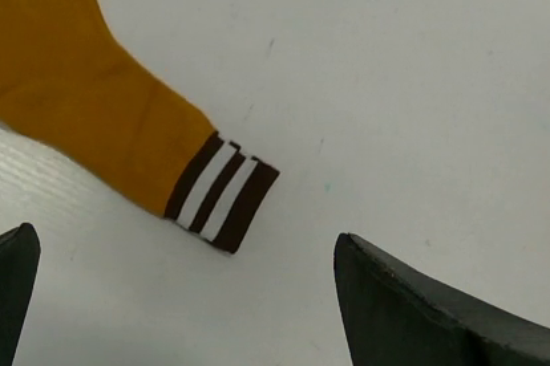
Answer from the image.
Input: When the striped cuff and the sock located at (67, 88) are slid together sideways, which edge of the striped cuff makes contact, right or left?
Output: Left.
Input: Tapping the sock located at (67, 88) on its right edge sends it which way, toward the centre or away from the centre of the image?
Output: Away from the centre.
